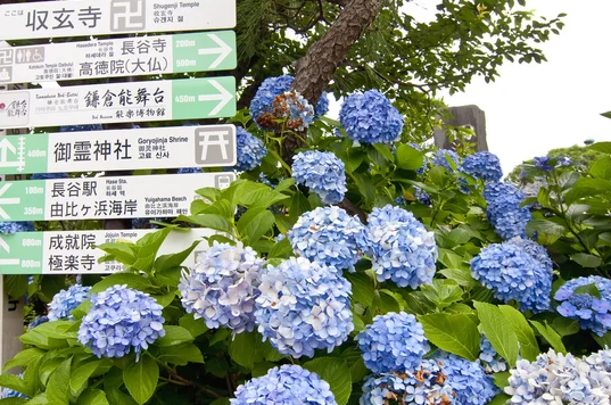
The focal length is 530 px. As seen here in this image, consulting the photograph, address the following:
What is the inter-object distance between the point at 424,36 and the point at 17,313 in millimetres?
2821

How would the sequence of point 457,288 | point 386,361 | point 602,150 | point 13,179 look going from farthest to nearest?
point 13,179
point 602,150
point 457,288
point 386,361

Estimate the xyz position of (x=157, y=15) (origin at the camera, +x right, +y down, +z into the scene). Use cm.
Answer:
(-56, -71, 198)

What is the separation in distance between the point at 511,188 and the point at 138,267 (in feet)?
4.65

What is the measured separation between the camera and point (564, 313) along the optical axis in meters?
1.29

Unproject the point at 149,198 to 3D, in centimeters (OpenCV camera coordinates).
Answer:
(-55, -1, 186)

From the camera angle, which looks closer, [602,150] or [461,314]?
[461,314]

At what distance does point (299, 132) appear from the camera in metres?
2.05

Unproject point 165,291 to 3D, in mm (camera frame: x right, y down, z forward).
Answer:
(-336, 214, 1263)

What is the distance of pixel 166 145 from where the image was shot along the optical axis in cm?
187

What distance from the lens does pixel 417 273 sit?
109 cm

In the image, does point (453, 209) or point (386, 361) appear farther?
point (453, 209)

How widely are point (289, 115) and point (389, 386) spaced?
3.88 ft

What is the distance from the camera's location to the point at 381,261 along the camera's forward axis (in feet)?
3.59

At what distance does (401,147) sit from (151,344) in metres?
1.13

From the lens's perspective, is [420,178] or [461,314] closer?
[461,314]

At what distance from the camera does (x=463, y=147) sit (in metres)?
3.40

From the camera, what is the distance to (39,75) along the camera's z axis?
78.3 inches

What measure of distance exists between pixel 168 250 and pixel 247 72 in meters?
2.20

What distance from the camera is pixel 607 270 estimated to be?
5.67ft

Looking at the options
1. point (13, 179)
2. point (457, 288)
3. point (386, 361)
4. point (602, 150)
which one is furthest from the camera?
point (13, 179)

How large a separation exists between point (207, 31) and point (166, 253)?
35.6 inches

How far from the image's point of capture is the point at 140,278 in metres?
1.22
